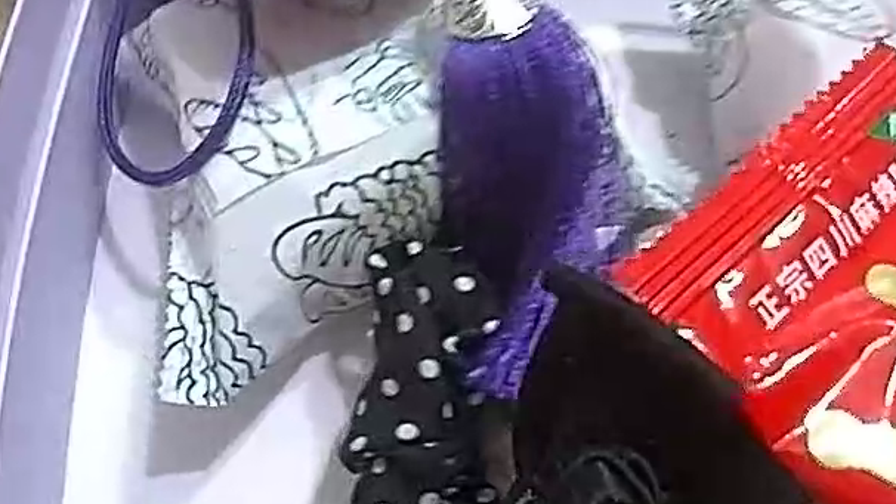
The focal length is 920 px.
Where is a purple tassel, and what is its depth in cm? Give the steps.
Location: (534, 189)
Opposite edges: (442, 168), (619, 162)
Size in pixels = sqrt((619 - 442)**2 + (168 - 162)**2) = 177 px
Actual size ~ 3.3 cm
Depth = focal length * actual size / size in pixels = 920 * 3.3 / 177 = 17.2 cm
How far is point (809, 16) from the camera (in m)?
0.17
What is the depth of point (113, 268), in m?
0.19
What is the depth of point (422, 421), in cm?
16.7
